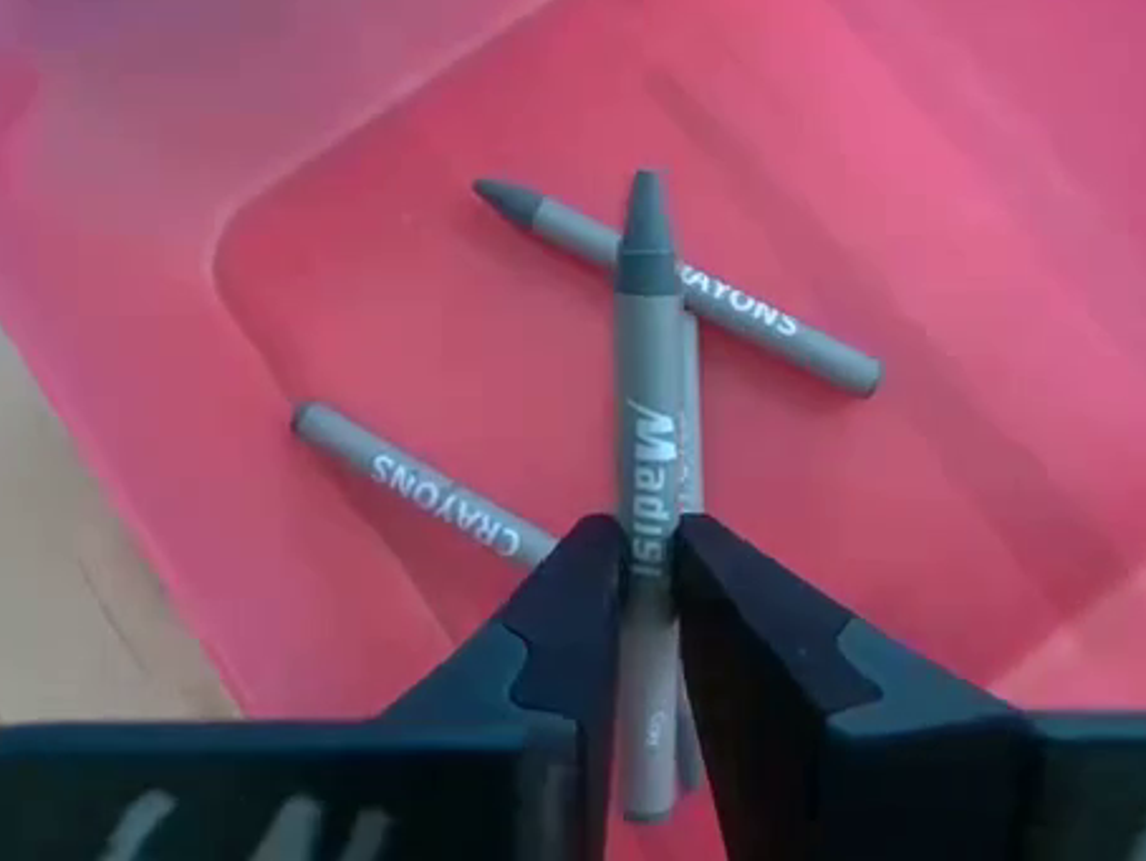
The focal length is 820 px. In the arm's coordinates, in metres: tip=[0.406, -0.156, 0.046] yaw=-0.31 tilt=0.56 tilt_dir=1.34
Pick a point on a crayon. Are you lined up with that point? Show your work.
Crayon: at (637, 433)
Going straight down, the gripper lands at: (645, 556)
Gap right in the picture ≈ -0.002 m
Gap up in the picture ≈ 0.014 m
Picture right, in the arm's axes = (cos(yaw), sin(yaw)) = (cos(-0.31), sin(-0.31)) = (0.952, -0.305)
Picture up, in the arm's axes = (-sin(yaw), cos(yaw)) = (0.305, 0.952)
Move = gap right · picture right + gap up · picture up = -0.002 · (0.952, -0.305) + 0.014 · (0.305, 0.952) = (0.002, 0.014) m
Target = tip + move = (0.406, -0.156) + (0.002, 0.014) = (0.408, -0.142) m
Distance to move = √(0.002² + 0.014²) = 0.014 m
Lined up (within 0.02 m)? 0.014 < 0.02, so yes
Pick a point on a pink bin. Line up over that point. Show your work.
Pink bin: at (56, 180)
Going straight down, the gripper lands at: (645, 556)
Gap right in the picture ≈ -0.122 m
Gap up in the picture ≈ 0.076 m
Picture right, in the arm's axes = (cos(yaw), sin(yaw)) = (cos(-0.31), sin(-0.31)) = (0.952, -0.305)
Picture up, in the arm's axes = (-sin(yaw), cos(yaw)) = (0.305, 0.952)
Move = gap right · picture right + gap up · picture up = -0.122 · (0.952, -0.305) + 0.076 · (0.305, 0.952) = (-0.093, 0.110) m
Target = tip + move = (0.406, -0.156) + (-0.093, 0.110) = (0.313, -0.046) m
Distance to move = √((-0.093)² + 0.110²) = 0.144 m
Lined up before moving (within 0.02 m)? 0.144 ≥ 0.02, so no
